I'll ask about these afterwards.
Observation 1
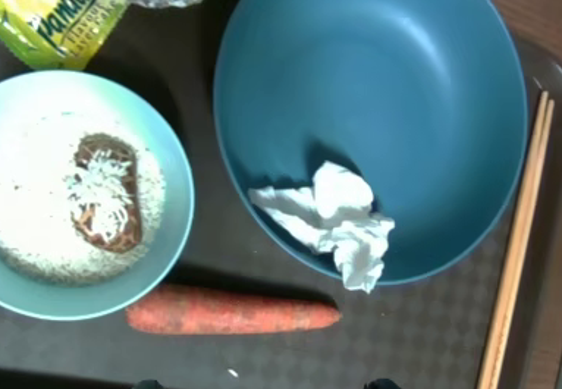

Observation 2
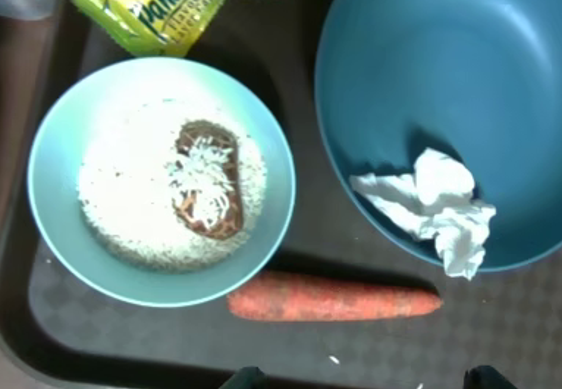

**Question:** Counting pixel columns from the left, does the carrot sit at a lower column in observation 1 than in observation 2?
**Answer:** yes

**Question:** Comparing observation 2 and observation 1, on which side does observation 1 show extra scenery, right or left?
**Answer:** right

